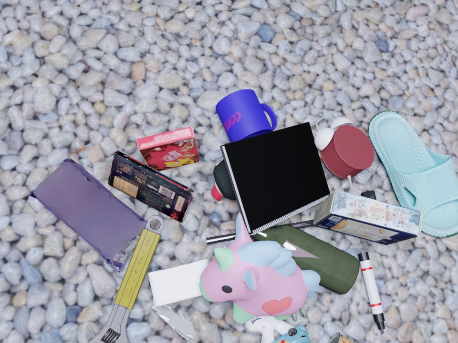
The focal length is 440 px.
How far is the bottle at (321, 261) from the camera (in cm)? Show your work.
Edge pixels: (250, 236), (351, 286)
Actual span ≈ 19.5 cm
Apparent span = sqrt((351 - 250)^2 + (286 - 236)^2) = 113 px
Depth = focal length * actual span / apparent span = 440 * 19.5 / 113 = 75.9 cm
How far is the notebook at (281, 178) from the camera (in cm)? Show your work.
Edge pixels: (262, 134), (287, 218)
Actual span ≈ 15.2 cm
Apparent span = sqrt((287 - 262)^2 + (218 - 134)^2) = 88 px
Depth = focal length * actual span / apparent span = 440 * 15.2 / 88 = 76.0 cm
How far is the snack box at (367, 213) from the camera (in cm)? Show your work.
Edge pixels: (318, 205), (420, 232)
Actual span ≈ 17.8 cm
Apparent span = sqrt((420 - 318)^2 + (232 - 205)^2) = 106 px
Depth = focal length * actual span / apparent span = 440 * 17.8 / 106 = 73.9 cm
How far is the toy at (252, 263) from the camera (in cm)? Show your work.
Edge pixels: (214, 248), (298, 310)
Actual span ≈ 15.7 cm
Apparent span = sqrt((298 - 214)^2 + (310 - 248)^2) = 104 px
Depth = focal length * actual span / apparent span = 440 * 15.7 / 104 = 66.4 cm
